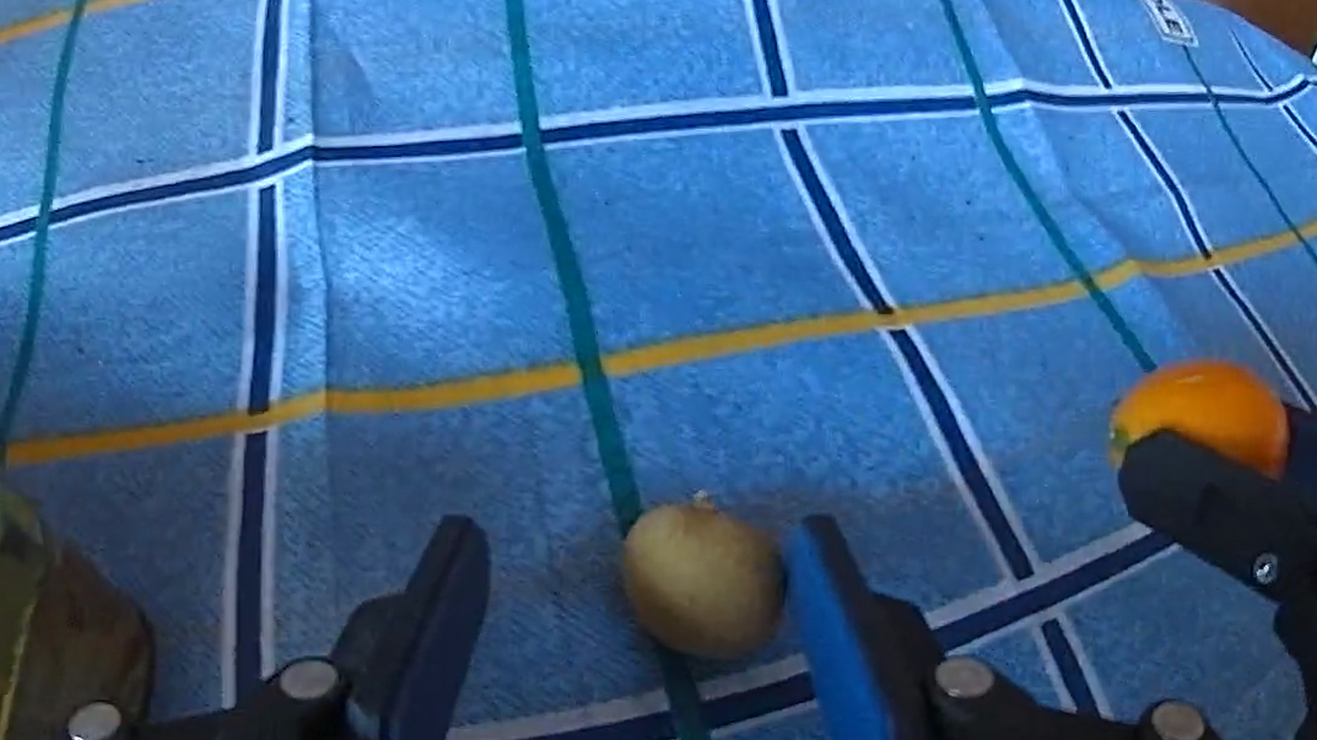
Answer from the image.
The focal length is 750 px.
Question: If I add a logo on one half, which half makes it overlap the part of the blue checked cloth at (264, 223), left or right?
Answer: left

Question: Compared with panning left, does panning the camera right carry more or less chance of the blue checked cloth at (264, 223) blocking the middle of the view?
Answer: less

